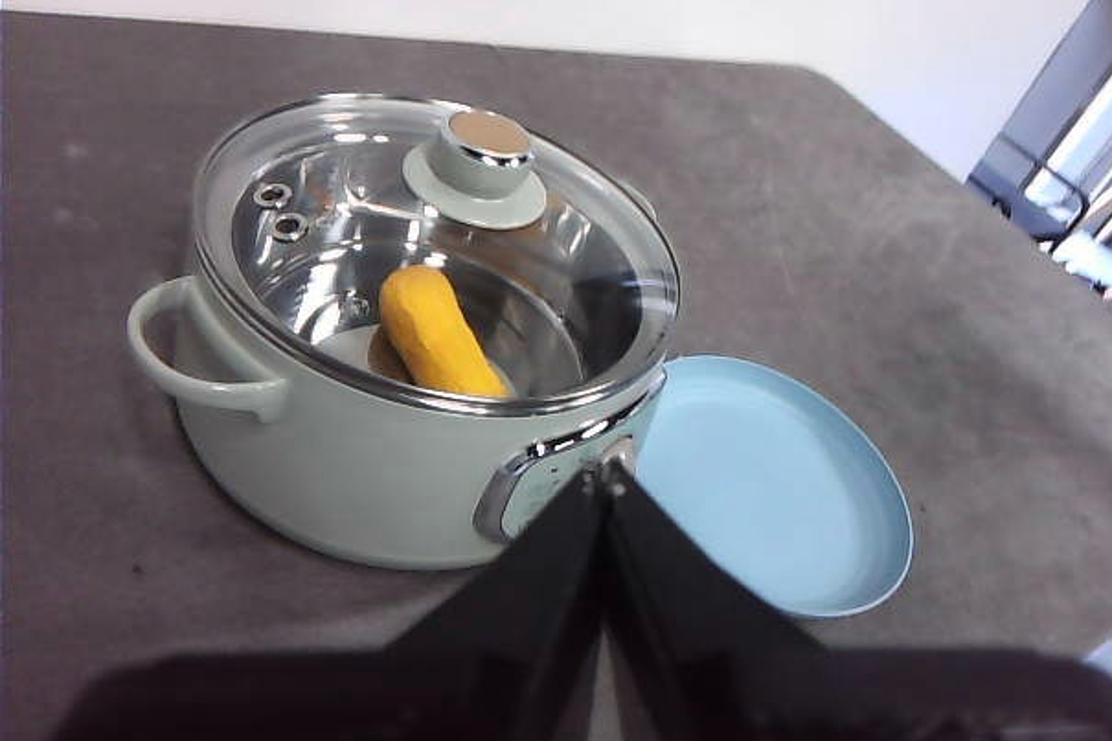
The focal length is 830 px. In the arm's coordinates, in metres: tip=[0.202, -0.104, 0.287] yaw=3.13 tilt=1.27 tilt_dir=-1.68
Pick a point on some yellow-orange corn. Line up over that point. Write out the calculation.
Yellow-orange corn: at (438, 333)
Going straight down, the gripper lands: below the picture
Offset right in the picture ≈ -0.030 m
Offset up in the picture ≈ 0.254 m
Picture right, in the arm's axes = (cos(yaw), sin(yaw)) = (cos(3.13), sin(3.13)) = (-1.000, 0.012)
Picture up, in the arm's axes = (-sin(yaw), cos(yaw)) = (-0.012, -1.000)
Move = offset right × picture right + offset up × picture up = -0.030 × (-1.000, 0.012) + 0.254 × (-0.012, -1.000) = (0.027, -0.254) m
Goal = tip + move = (0.202, -0.104) + (0.027, -0.254) = (0.229, -0.358) m
Length of the move = √(0.027² + (-0.254)²) = 0.255 m
Lined up before the move (within 0.02 m)? 0.255 ≥ 0.02, so no
